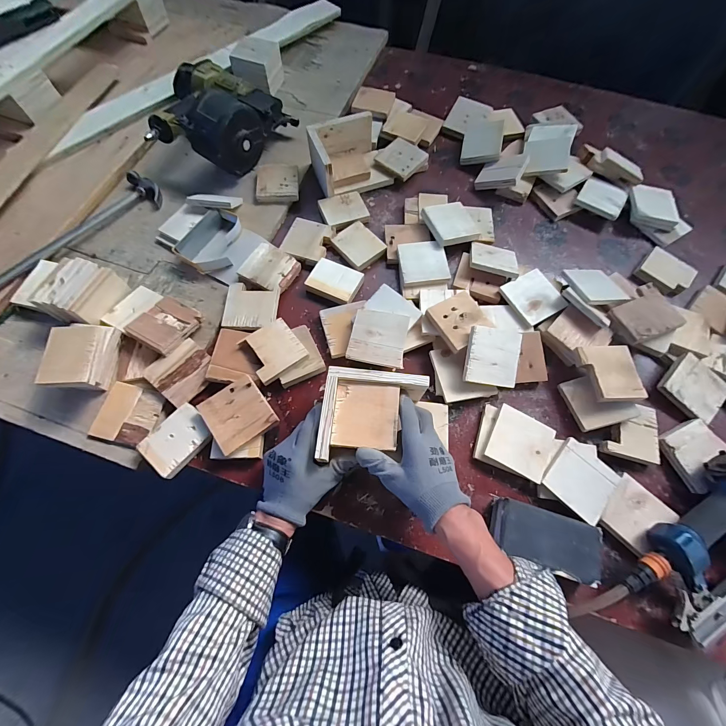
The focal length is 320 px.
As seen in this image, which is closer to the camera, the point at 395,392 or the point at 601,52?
the point at 395,392

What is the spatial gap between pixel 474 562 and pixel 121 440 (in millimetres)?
512

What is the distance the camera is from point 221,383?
512 millimetres

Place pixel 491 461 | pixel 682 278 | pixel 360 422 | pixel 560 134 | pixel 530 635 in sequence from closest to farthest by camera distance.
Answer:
pixel 530 635
pixel 360 422
pixel 491 461
pixel 682 278
pixel 560 134

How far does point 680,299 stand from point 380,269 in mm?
588

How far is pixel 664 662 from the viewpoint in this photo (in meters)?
0.500

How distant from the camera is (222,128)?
1.952ft

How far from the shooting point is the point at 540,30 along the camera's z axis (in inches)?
51.87

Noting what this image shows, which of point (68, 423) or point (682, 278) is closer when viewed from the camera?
point (68, 423)

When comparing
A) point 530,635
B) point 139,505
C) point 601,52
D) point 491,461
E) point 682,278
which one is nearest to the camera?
point 530,635

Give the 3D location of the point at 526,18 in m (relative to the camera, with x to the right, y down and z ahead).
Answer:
(0.670, -1.414, 1.311)

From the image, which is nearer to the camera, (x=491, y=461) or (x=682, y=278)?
(x=491, y=461)

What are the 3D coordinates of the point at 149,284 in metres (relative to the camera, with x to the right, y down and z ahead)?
(-0.396, -0.146, 0.591)

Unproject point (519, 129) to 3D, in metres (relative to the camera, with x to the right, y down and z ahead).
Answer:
(0.369, -0.549, 0.751)

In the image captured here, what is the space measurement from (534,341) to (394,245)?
1.025ft

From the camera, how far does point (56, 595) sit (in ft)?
2.947

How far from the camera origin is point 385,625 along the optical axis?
1.060 ft

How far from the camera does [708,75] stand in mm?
1242

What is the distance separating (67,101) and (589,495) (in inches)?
48.49

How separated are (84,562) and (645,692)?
1352mm

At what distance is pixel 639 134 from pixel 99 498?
1.827 metres

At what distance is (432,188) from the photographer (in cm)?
70.0

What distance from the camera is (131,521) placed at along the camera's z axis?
41.31 inches
